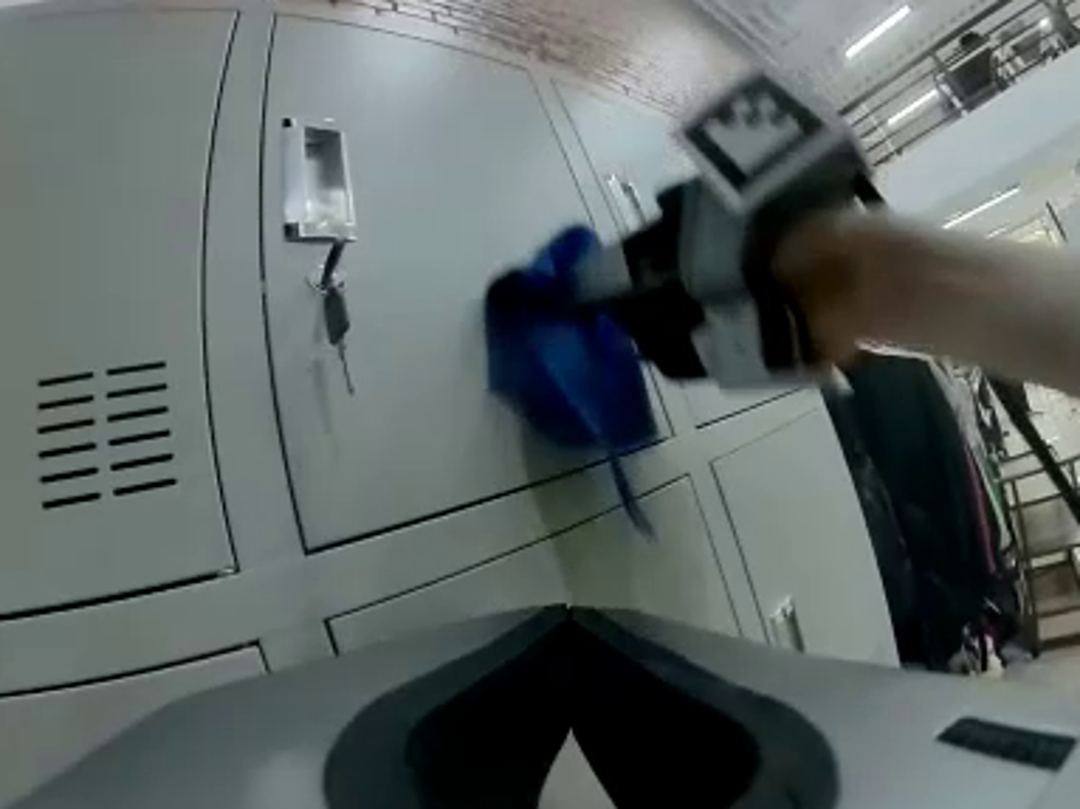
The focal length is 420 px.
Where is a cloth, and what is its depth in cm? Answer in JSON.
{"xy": [562, 367], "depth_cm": 25.1}
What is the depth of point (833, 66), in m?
3.804
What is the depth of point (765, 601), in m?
0.325
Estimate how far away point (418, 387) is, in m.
0.225
